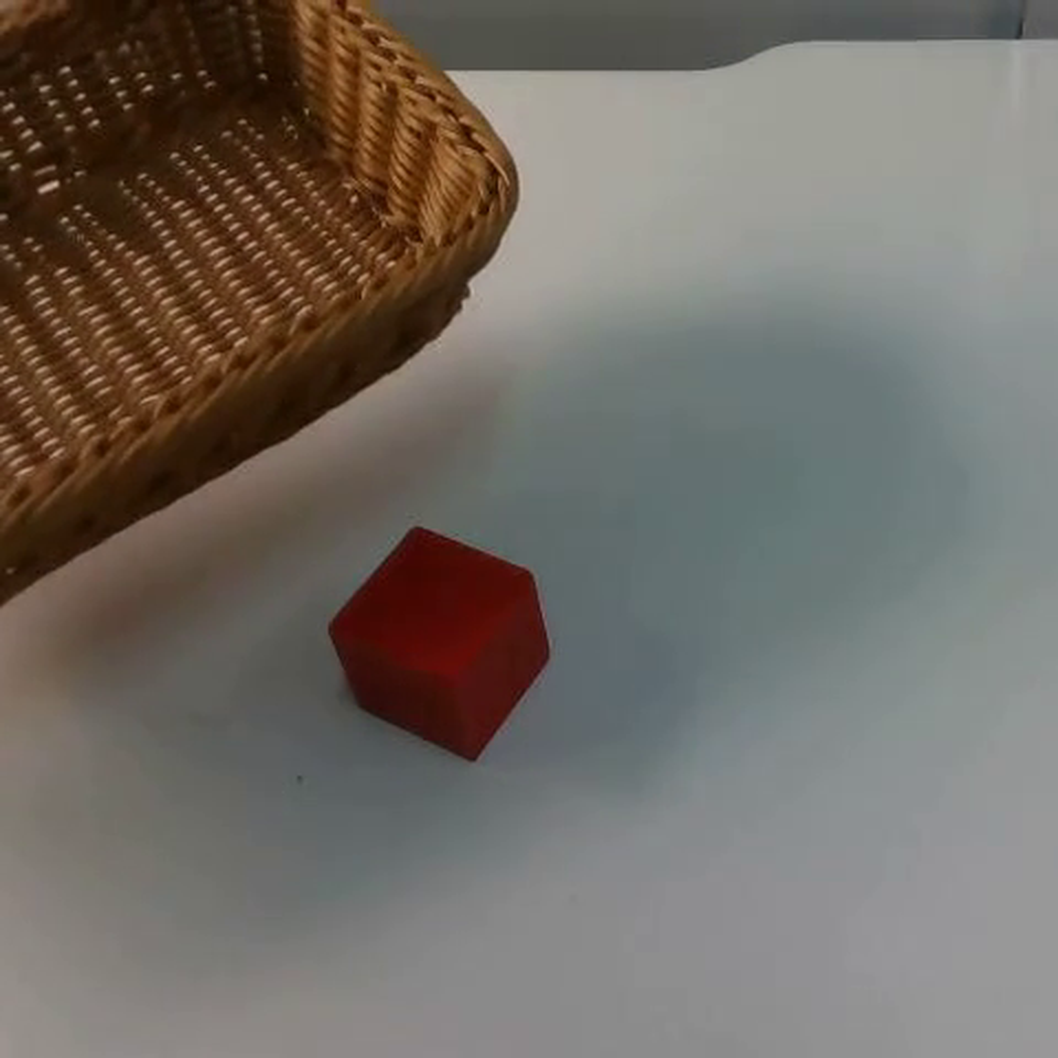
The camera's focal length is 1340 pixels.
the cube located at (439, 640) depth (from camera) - 0.436 metres.
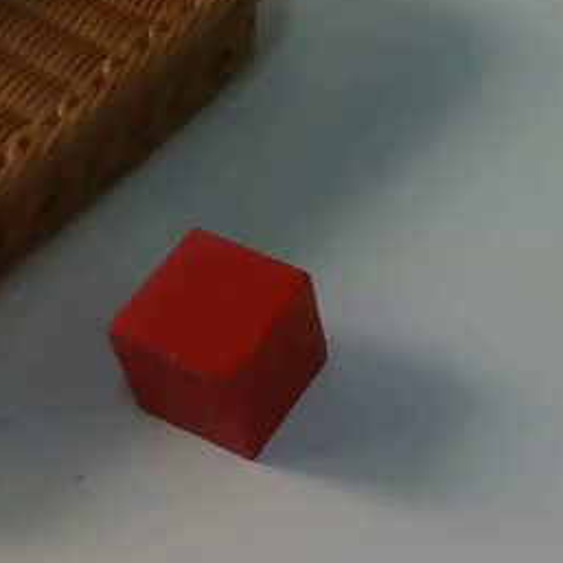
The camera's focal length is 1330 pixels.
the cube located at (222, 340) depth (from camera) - 0.436 metres.
